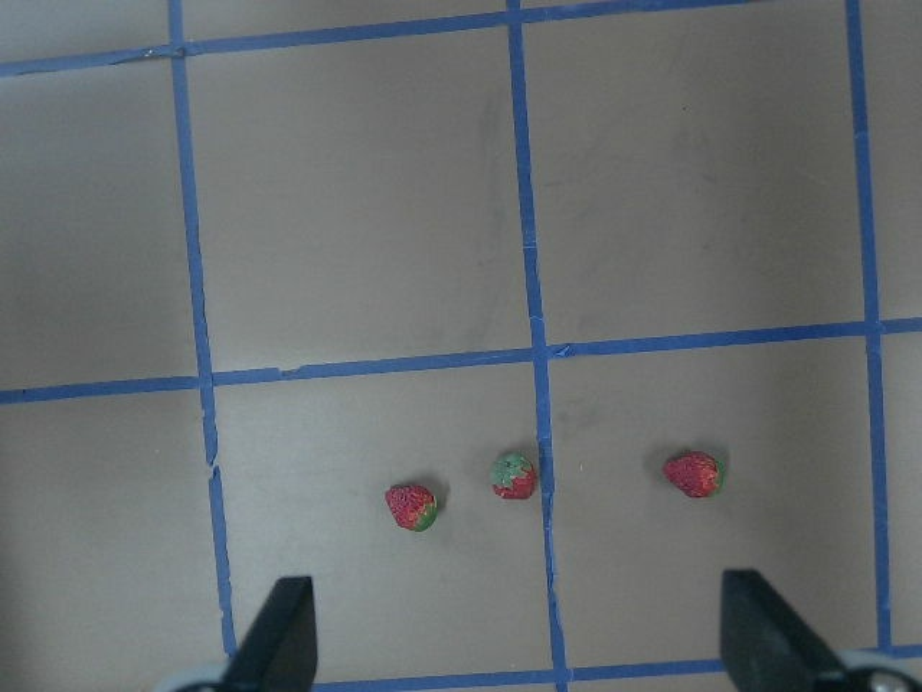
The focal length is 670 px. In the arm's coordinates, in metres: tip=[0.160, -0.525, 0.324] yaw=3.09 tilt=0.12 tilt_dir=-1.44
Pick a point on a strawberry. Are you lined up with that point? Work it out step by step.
Strawberry: at (411, 503)
Where the gripper would land: (495, 435)
Gap right in the picture ≈ -0.060 m
Gap up in the picture ≈ -0.044 m
Picture right, in the arm's axes = (cos(yaw), sin(yaw)) = (cos(3.09), sin(3.09)) = (-0.999, 0.052)
Picture up, in the arm's axes = (-sin(yaw), cos(yaw)) = (-0.052, -0.999)
Move = gap right × picture right + gap up × picture up = -0.060 × (-0.999, 0.052) + (-0.044) × (-0.052, -0.999) = (0.062, 0.041) m
New position = tip + move = (0.160, -0.525) + (0.062, 0.041) = (0.222, -0.484) m
Distance to move = √(0.062² + 0.041²) = 0.074 m
Lined up (within 0.02 m)? 0.074 ≥ 0.02, so no
